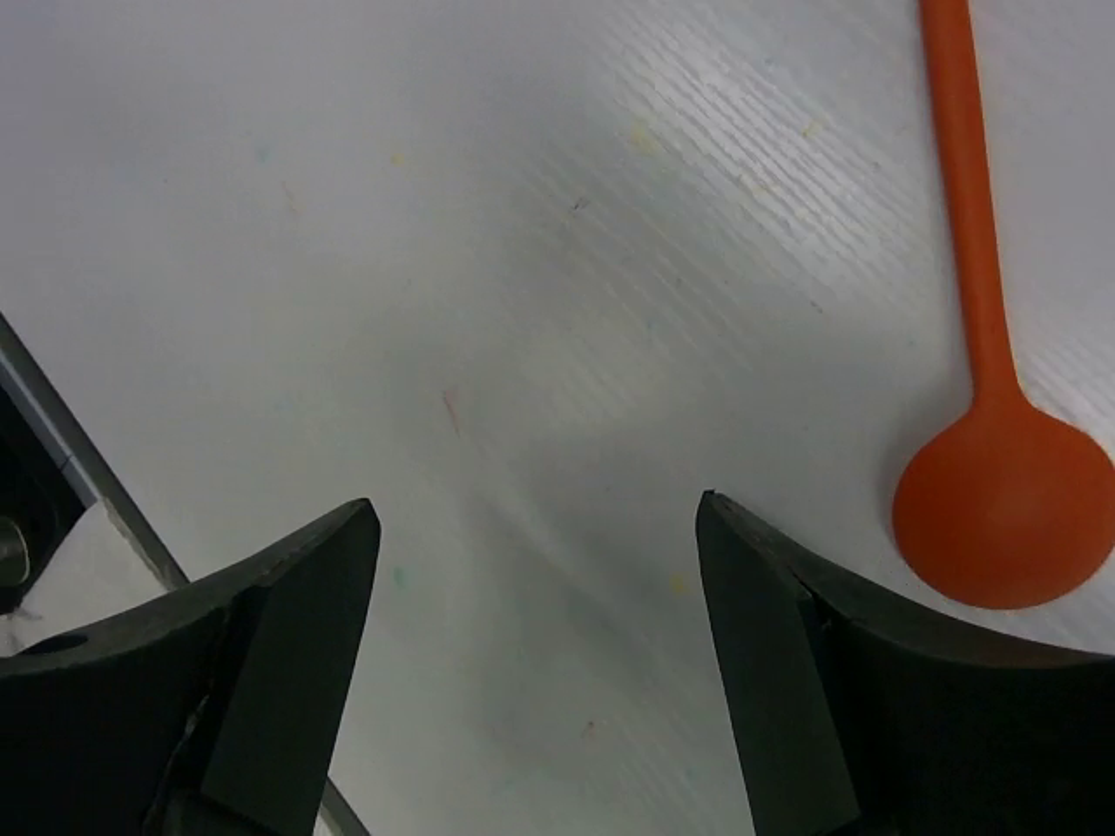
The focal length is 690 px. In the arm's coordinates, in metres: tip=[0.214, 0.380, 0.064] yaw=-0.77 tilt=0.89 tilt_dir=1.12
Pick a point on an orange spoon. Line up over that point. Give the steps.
Orange spoon: pixel (1004, 504)
Going straight down, the gripper lands at: (587, 491)
Offset right in the image ≈ 0.093 m
Offset up in the image ≈ 0.001 m
Image right, in the arm's axes = (cos(yaw), sin(yaw)) = (cos(-0.77), sin(-0.77)) = (0.718, -0.696)
Image up, in the arm's axes = (-sin(yaw), cos(yaw)) = (0.696, 0.718)
Move = offset right · image right + offset up · image up = 0.093 · (0.718, -0.696) + 0.001 · (0.696, 0.718) = (0.067, -0.064) m
New position = tip + move = (0.214, 0.380) + (0.067, -0.064) = (0.281, 0.316) m
Length of the move = √(0.067² + (-0.064)²) = 0.093 m
Lined up to begin with (within 0.02 m)? 0.093 ≥ 0.02, so no
